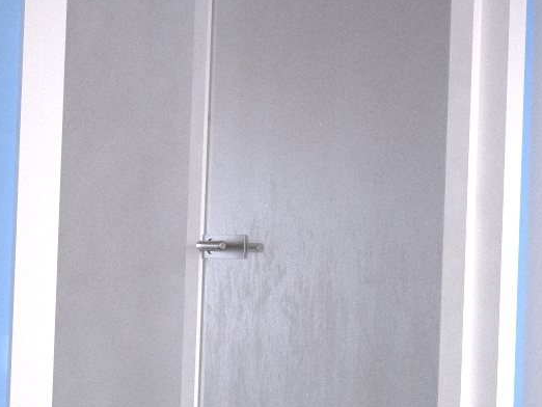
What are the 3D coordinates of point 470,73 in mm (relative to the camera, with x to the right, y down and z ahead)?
(405, -264, 1850)

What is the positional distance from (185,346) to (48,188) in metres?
1.34

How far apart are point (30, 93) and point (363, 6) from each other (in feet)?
3.54

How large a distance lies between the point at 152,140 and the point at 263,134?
81 cm

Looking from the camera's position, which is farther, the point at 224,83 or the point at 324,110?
the point at 224,83

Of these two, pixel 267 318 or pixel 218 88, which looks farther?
pixel 218 88

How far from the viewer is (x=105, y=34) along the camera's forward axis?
335cm

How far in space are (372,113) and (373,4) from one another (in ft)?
0.81

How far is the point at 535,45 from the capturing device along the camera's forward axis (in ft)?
6.14

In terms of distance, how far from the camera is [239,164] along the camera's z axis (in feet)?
7.85

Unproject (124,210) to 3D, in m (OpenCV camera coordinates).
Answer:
(-0.49, 0.03, 3.17)

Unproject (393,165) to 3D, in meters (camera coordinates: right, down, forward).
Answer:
(0.27, -0.08, 2.00)

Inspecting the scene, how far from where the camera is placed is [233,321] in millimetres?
2366

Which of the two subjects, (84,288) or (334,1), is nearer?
(334,1)

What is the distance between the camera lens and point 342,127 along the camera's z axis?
2.13 m

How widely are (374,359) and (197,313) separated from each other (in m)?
0.63

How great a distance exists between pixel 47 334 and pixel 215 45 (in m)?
1.43

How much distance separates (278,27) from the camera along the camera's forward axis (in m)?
2.31

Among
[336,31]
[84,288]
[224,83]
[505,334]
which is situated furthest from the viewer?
[84,288]

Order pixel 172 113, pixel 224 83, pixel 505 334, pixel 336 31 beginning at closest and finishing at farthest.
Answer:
pixel 505 334 → pixel 336 31 → pixel 224 83 → pixel 172 113

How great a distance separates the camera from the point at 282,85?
2289 mm

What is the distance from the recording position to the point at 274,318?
225cm

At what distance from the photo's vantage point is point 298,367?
85.7 inches
